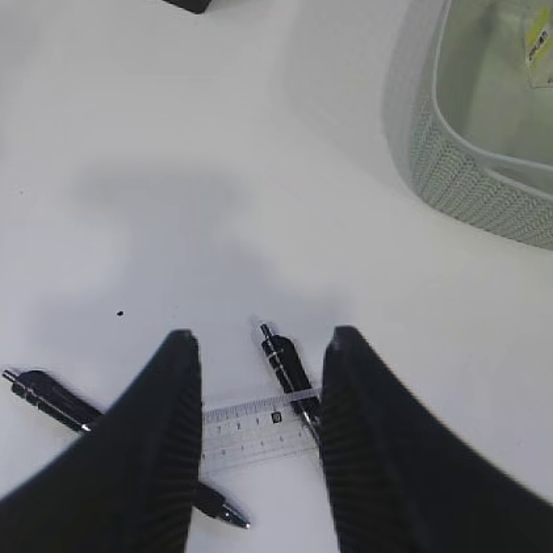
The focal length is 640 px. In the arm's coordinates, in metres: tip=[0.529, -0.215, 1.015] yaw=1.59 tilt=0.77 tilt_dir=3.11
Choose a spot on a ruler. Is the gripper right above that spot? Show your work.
Ruler: at (255, 431)
Where the gripper would land: (228, 410)
Offset right in the image ~ 0.014 m
Offset up in the image ~ -0.011 m
Image right, in the arm's axes = (cos(yaw), sin(yaw)) = (cos(1.59), sin(1.59)) = (-0.019, 1.000)
Image up, in the arm's axes = (-sin(yaw), cos(yaw)) = (-1.000, -0.019)
Move = offset right * image right + offset up * image up = 0.014 * (-0.019, 1.000) + (-0.011) * (-1.000, -0.019) = (0.011, 0.014) m
Goal = tip + move = (0.529, -0.215) + (0.011, 0.014) = (0.540, -0.201) m
Length of the move = sqrt(0.011**2 + 0.014**2) = 0.018 m
Lined up (within 0.02 m)? 0.018 < 0.02, so yes
